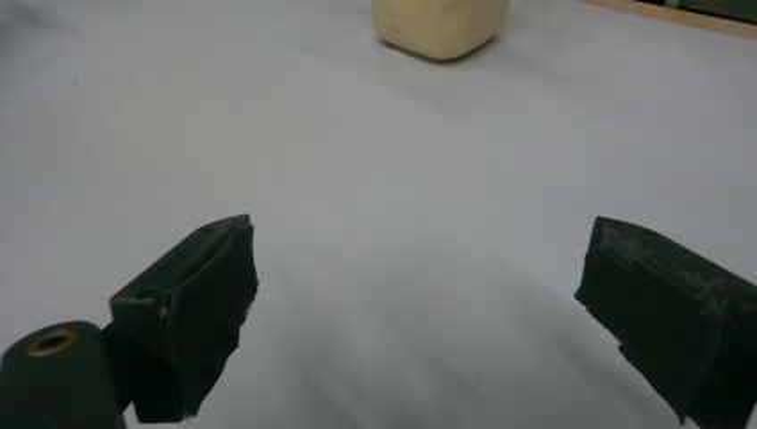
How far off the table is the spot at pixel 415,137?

approx. 0 millimeters

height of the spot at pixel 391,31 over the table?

approx. 15 millimeters

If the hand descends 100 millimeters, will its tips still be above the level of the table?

no

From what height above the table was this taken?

approx. 131 millimeters

